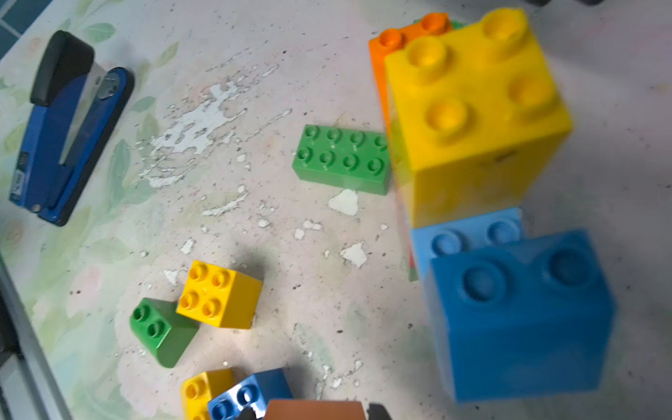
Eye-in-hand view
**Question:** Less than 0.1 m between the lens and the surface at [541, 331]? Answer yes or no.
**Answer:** Yes

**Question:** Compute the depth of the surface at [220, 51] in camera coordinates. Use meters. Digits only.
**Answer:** 0.301

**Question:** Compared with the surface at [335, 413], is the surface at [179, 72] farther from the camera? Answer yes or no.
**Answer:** Yes

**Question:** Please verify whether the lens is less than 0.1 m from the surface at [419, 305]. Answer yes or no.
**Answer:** No

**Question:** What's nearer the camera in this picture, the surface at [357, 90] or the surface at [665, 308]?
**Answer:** surface at [665, 308]

